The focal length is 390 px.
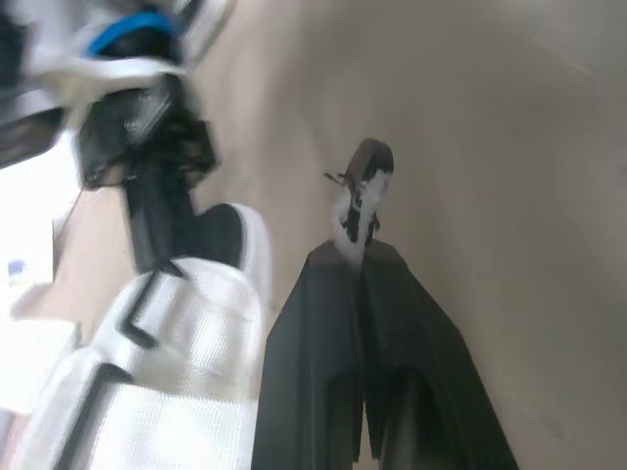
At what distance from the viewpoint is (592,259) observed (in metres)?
0.096

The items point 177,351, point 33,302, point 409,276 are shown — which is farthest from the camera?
point 33,302

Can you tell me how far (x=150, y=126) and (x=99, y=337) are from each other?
0.091 meters

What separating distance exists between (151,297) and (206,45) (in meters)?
0.377

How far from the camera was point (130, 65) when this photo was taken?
168 millimetres

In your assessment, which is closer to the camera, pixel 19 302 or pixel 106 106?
pixel 106 106

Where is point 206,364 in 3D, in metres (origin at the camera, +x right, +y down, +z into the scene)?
(-0.035, 0.041, 0.123)

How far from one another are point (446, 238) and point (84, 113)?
6.24 inches

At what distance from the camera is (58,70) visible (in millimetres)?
149

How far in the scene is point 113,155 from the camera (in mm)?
165

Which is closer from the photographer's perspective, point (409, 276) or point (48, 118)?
point (409, 276)

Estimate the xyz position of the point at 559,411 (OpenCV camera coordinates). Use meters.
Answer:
(0.055, 0.040, 0.088)

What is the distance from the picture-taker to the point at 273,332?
0.222 feet

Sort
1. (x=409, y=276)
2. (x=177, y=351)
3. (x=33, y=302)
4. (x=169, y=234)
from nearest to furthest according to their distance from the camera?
(x=409, y=276) → (x=177, y=351) → (x=169, y=234) → (x=33, y=302)

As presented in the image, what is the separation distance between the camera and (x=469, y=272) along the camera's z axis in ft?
0.380

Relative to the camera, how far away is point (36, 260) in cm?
55.3

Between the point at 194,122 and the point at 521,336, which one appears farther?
the point at 194,122

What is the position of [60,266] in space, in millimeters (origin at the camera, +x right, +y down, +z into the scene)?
(-360, 44, 539)

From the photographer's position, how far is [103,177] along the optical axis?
0.559ft

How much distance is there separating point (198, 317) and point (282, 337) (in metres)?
0.077

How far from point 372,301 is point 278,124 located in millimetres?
193

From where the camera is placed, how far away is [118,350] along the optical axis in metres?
0.117
